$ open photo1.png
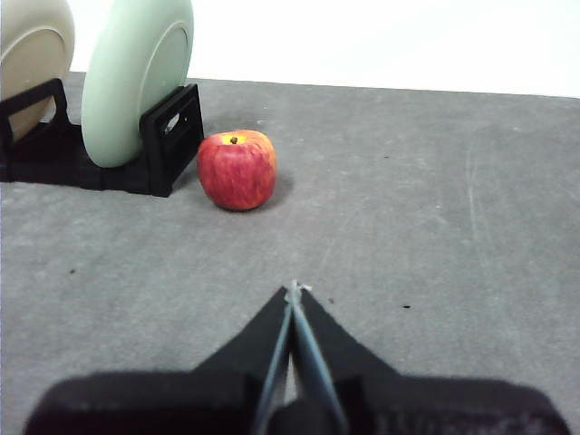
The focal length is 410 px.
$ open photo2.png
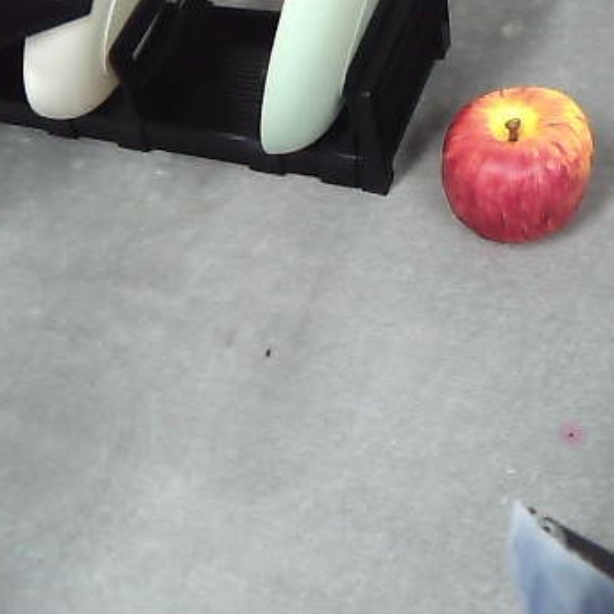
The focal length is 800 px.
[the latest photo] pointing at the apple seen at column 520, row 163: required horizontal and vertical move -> 12.5 cm right / 2.5 cm up
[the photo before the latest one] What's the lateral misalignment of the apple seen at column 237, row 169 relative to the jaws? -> 5.0 cm left
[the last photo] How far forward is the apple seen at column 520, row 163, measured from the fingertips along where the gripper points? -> 27.0 cm
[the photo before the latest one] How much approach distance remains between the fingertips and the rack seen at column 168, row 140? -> 28.2 cm
